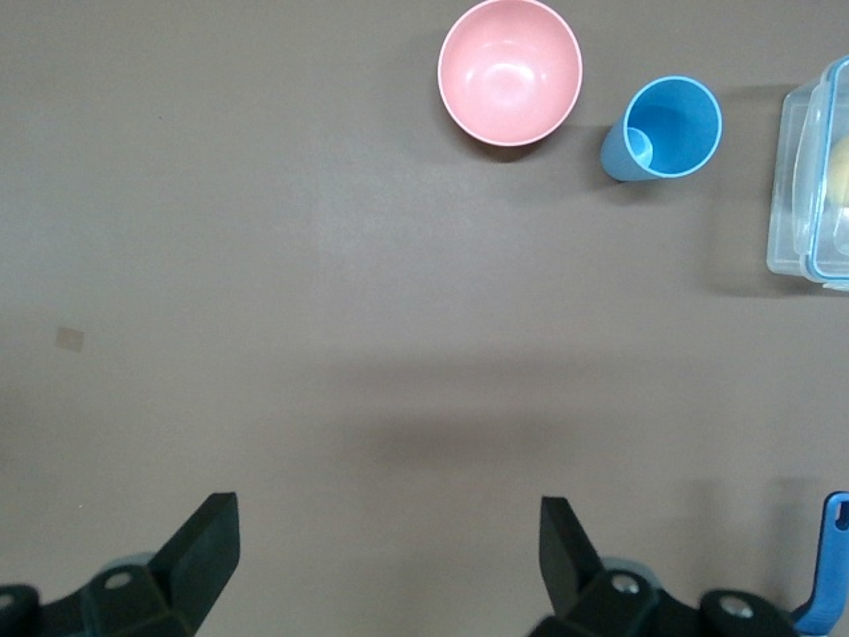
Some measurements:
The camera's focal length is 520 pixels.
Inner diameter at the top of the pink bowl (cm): 12.9
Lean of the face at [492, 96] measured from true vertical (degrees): 84
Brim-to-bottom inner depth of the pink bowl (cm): 3.9
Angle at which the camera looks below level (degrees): 84
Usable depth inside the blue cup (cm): 10.2
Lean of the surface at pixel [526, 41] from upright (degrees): 48
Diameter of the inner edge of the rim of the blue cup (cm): 7.6
